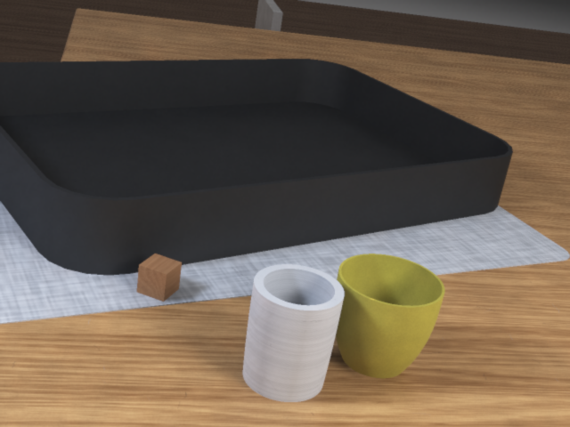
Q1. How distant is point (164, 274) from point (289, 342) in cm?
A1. 11.0

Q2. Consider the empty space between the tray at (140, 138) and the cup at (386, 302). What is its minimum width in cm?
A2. 10.3

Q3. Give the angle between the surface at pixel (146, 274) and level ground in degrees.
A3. 90

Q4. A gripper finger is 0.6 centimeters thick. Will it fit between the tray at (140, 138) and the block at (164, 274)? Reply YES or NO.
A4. YES

